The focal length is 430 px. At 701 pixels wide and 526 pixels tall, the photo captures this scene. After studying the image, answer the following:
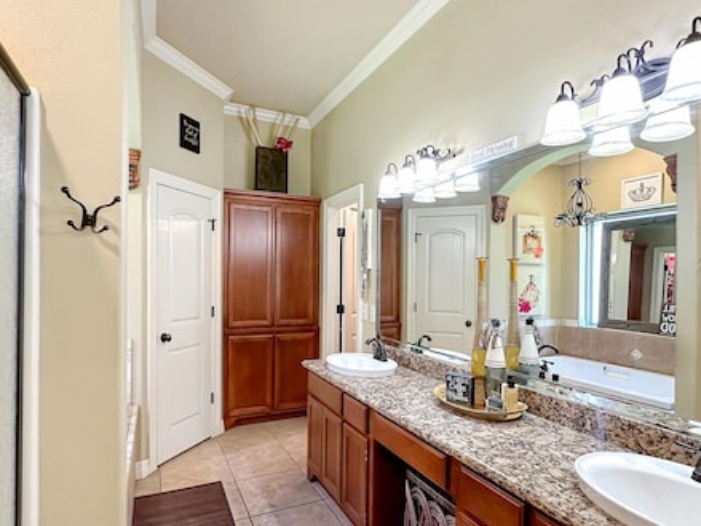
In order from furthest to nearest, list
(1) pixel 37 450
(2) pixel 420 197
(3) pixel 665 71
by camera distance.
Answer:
(2) pixel 420 197, (3) pixel 665 71, (1) pixel 37 450

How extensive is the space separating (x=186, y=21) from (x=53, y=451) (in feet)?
8.51

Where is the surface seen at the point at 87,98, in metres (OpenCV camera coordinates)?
(-0.76, -0.47, 1.24)

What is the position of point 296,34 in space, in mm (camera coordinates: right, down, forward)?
(-363, -1521, 2907)

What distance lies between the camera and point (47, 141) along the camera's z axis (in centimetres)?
120

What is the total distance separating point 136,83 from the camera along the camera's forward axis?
2414mm

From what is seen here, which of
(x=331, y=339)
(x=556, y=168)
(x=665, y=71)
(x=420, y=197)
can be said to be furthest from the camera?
(x=331, y=339)

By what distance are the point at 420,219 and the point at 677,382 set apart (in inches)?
61.1

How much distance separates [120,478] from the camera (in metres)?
1.24

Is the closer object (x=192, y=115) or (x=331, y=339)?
(x=192, y=115)

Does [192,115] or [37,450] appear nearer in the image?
[37,450]

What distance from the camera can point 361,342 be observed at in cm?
322

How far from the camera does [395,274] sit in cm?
282

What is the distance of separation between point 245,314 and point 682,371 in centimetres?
316

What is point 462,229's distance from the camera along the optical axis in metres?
2.32

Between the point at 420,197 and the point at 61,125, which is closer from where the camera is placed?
the point at 61,125

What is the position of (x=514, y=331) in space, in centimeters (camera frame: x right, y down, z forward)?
(75, 32, 193)

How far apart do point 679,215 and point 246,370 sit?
3.33 meters

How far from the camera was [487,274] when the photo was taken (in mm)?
2081

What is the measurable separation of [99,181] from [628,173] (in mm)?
1749

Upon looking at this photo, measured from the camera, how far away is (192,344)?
337 centimetres

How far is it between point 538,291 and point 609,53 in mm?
935

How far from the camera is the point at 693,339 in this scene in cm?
134
